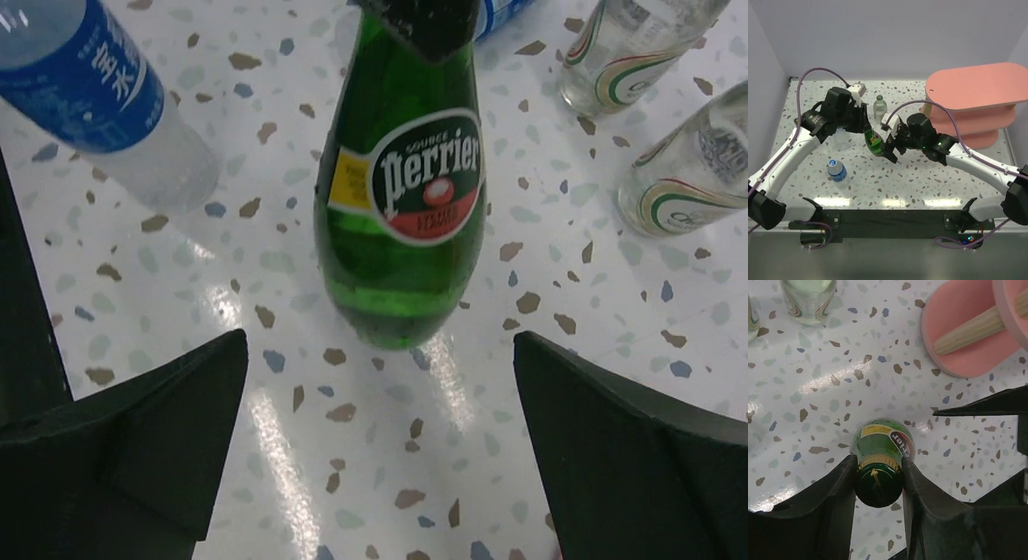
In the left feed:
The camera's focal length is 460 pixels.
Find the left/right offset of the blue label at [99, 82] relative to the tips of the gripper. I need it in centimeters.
12.6 centimeters to the left

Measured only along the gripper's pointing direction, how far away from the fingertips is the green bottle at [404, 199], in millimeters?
24 millimeters

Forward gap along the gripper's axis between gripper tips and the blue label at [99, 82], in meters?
0.120 meters

